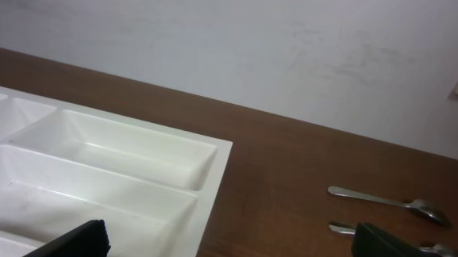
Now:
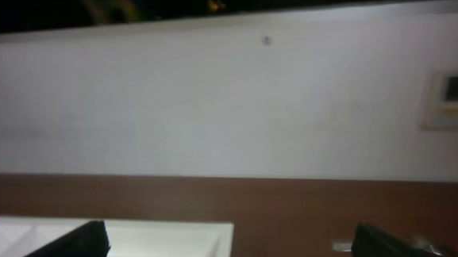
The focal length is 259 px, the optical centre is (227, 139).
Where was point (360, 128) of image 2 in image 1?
[387, 83]
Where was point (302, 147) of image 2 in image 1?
[318, 90]
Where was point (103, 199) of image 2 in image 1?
[94, 94]
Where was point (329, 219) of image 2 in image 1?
[329, 165]
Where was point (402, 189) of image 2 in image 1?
[407, 156]
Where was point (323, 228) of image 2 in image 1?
[322, 171]
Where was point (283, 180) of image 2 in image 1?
[288, 120]
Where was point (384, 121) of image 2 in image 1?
[415, 82]
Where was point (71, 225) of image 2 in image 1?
[56, 106]
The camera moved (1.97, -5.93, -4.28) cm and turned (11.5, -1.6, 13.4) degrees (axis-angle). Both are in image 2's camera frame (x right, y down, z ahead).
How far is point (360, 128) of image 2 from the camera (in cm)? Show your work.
Match in image 1: (387, 83)
Lens distortion: small
Corrected for the turn = (387, 83) rotated by (-11.5, 1.6, -13.4) degrees = (380, 99)
Parallax in y = 99 - 128 = -29 px
Pixels from centre = 99 - 139 = -40 px
Depth = (focal length × move down - pixels from centre × move ahead) / parallax = (259 × (-5.93) - (-40) × (-4.28)) / (-29) = (-1535.87 - 171.2) / (-29) = -1707.07 / (-29) = 58.9 cm
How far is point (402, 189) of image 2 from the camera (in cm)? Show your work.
Match in image 1: (407, 156)
Lens distortion: small
Corrected for the turn = (407, 156) rotated by (-11.5, 1.6, -13.4) degrees = (426, 165)
Parallax in x = 426 - 402 = 24 px
Pixels from centre = 426 - 227 = 199 px
Depth = (focal length × move right - pixels from centre × move ahead) / parallax = (259 × 1.97 - 199 × (-4.28)) / 24 = (510.23 - (-851.72)) / 24 = 1361.95 / 24 = 56.7 cm
